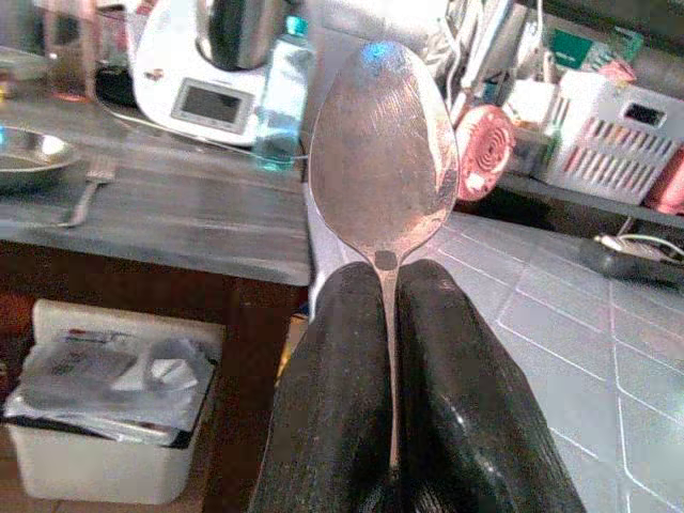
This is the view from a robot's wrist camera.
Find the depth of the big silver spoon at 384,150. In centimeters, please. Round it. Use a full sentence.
Relative to the camera, the big silver spoon at 384,150 sits at a depth of 12 centimeters.

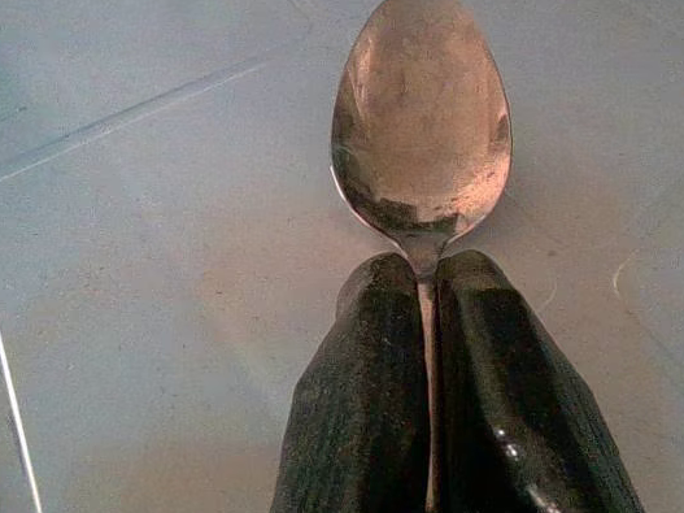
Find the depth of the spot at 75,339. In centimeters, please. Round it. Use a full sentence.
Relative to the camera, the spot at 75,339 sits at a depth of 11 centimeters.

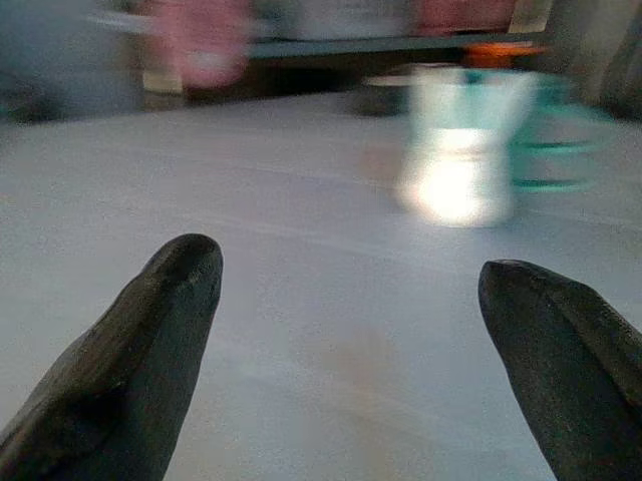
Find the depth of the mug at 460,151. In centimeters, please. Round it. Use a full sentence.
Relative to the camera, the mug at 460,151 sits at a depth of 24 centimeters.

